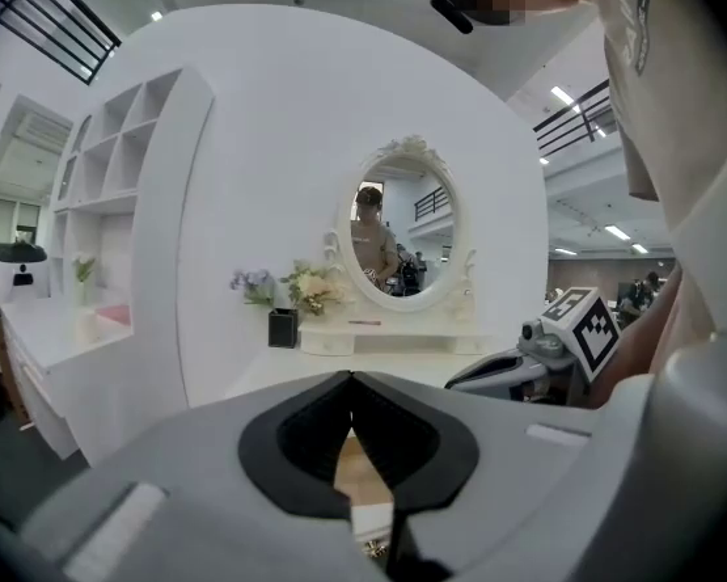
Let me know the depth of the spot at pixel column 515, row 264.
about 34.8 inches
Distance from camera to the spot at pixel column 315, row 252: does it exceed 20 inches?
yes
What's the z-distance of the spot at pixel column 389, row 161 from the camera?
about 28.2 inches
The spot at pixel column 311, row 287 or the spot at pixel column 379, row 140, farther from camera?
the spot at pixel column 379, row 140
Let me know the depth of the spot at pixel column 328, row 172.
about 28.3 inches
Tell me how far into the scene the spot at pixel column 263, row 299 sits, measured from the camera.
about 25.8 inches
